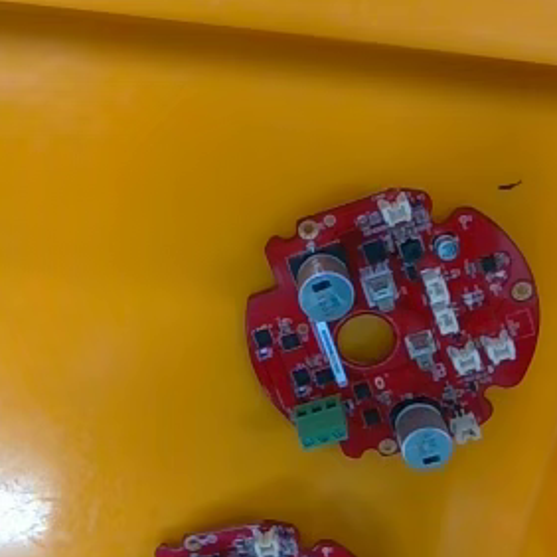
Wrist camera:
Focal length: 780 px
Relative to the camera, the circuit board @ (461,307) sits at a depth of 240 millimeters.
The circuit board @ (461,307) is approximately 91 millimeters in width.
